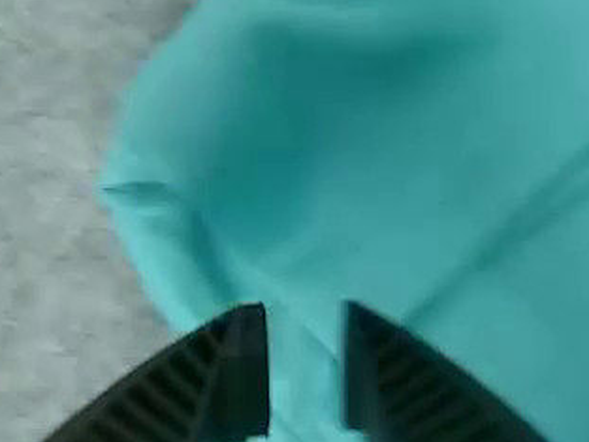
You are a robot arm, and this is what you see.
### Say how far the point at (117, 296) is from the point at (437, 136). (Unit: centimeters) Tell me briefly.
That's roughly 7.9 cm.

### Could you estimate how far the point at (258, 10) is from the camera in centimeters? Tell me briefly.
It's about 17.2 cm away.

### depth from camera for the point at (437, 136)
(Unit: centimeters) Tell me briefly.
Close to 16.8 cm.

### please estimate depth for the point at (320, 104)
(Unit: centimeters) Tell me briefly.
17.3 cm or so.

